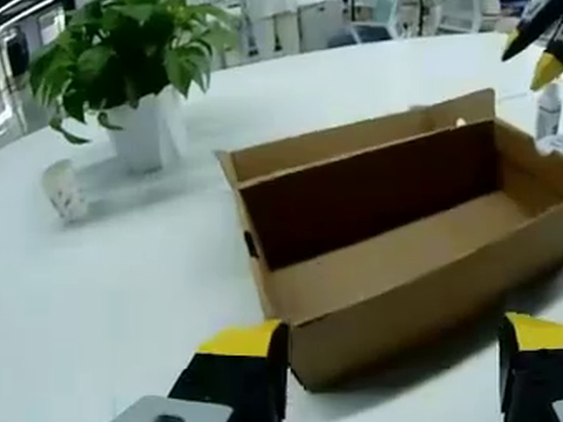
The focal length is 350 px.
Depth of pixel x=492, y=150 from the viewer, in cm?
34.3
Say the depth of pixel x=176, y=361. Answer in cm.
28.6
How far is pixel x=359, y=379 from me, looking through this camera, in cm?
24.1
I need to know if pixel x=263, y=32 is closer than 340 cm to the camera. (Y/N)
Y
Depth to pixel x=464, y=363, please. Answer in cm.
22.4
